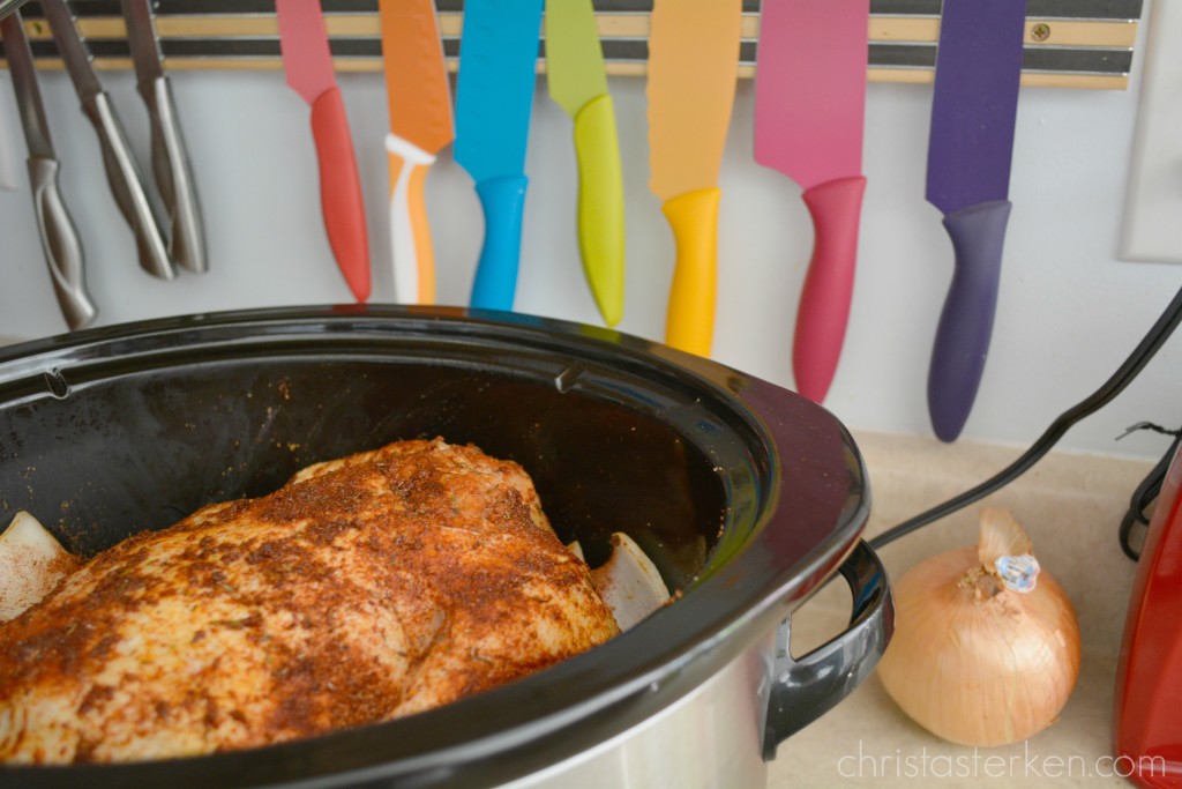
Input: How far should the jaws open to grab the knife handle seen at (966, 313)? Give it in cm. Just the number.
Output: 2.4
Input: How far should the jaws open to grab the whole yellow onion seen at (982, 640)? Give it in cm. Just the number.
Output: 8.6
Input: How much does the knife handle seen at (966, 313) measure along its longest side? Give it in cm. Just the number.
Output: 11.7
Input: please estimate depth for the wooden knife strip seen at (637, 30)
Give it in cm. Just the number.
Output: 79.2
